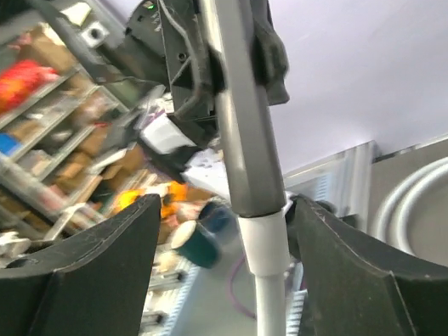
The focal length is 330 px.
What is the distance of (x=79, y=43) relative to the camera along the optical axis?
0.69 metres

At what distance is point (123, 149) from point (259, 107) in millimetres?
606

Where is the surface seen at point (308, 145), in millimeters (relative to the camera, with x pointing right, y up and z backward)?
(205, 55, -805)

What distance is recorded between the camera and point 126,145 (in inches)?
27.74

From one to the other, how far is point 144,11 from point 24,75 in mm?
2861

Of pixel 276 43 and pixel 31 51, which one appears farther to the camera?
pixel 31 51

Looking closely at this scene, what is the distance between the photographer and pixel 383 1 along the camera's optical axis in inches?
21.10

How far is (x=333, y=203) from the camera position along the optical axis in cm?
67.1

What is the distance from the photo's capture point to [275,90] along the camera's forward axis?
0.516 ft

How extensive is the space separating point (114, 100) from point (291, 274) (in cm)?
279.6

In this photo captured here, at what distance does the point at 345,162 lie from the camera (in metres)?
0.74

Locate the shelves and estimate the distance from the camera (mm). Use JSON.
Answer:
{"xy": [35, 101], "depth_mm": 2689}

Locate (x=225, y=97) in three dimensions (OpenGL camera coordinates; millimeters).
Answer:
(0, 31, -145)

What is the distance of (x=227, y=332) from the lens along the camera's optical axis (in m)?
0.62

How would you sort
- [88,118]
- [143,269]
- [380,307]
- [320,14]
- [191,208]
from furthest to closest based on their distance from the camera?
1. [88,118]
2. [191,208]
3. [320,14]
4. [143,269]
5. [380,307]

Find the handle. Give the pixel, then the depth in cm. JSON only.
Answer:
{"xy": [236, 87], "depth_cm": 14.3}

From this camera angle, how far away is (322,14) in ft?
1.92

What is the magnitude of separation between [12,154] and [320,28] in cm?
265.3

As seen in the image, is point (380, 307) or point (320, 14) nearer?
point (380, 307)
